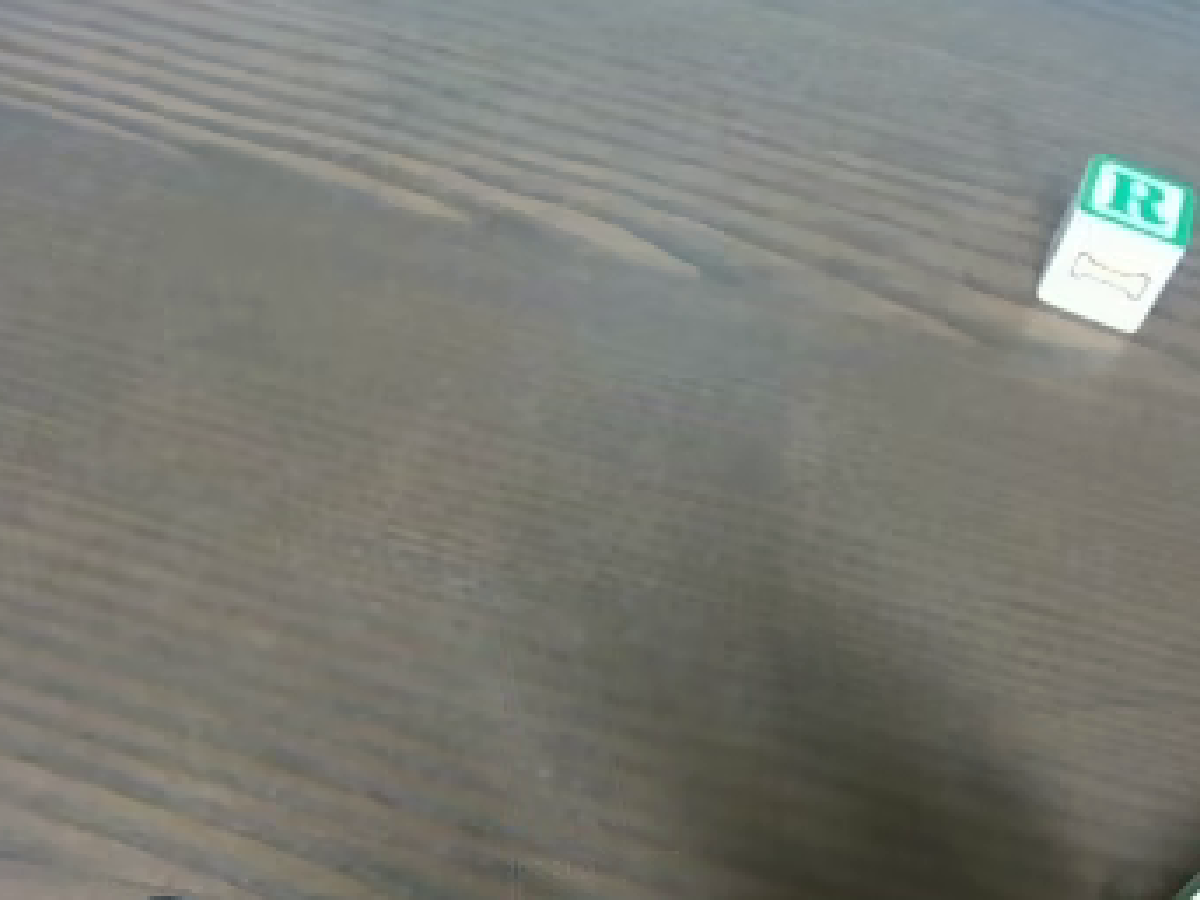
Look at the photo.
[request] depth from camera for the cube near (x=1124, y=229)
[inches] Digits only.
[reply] 11.4
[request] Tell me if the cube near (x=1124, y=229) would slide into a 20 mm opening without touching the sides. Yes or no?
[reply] No
